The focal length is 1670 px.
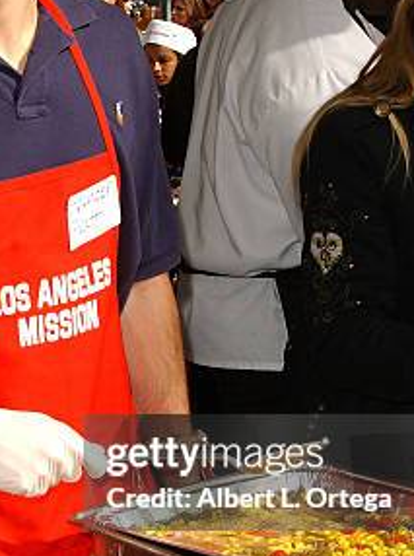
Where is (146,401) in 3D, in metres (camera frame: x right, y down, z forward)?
(-0.07, 0.14, 1.92)

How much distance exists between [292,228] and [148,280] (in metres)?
1.00

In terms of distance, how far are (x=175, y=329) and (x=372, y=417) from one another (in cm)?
25

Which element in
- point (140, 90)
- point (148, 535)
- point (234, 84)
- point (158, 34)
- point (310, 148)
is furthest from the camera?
point (158, 34)

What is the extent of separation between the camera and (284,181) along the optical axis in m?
2.89

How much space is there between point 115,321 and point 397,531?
1.31 feet

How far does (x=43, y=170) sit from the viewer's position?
5.57 feet

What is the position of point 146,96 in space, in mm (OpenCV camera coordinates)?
(-67, -203, 1871)

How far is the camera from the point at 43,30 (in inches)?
70.3

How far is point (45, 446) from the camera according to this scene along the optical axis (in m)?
1.60

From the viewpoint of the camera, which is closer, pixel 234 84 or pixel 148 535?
pixel 148 535

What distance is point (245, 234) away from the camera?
289 centimetres

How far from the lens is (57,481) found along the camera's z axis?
1629 millimetres

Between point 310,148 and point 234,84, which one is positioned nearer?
point 310,148

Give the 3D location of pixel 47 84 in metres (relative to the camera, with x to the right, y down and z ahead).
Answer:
(-0.17, -0.20, 1.74)

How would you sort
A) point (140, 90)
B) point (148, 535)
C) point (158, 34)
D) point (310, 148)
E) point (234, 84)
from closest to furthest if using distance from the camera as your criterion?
point (148, 535) < point (140, 90) < point (310, 148) < point (234, 84) < point (158, 34)

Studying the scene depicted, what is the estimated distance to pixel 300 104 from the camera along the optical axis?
2897 millimetres

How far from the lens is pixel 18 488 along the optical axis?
161 centimetres

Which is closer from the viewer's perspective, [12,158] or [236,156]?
[12,158]

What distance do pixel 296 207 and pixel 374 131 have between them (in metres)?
0.66

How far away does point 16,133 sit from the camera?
1.70 m

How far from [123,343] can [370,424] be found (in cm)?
30

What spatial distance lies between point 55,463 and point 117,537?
0.15 m
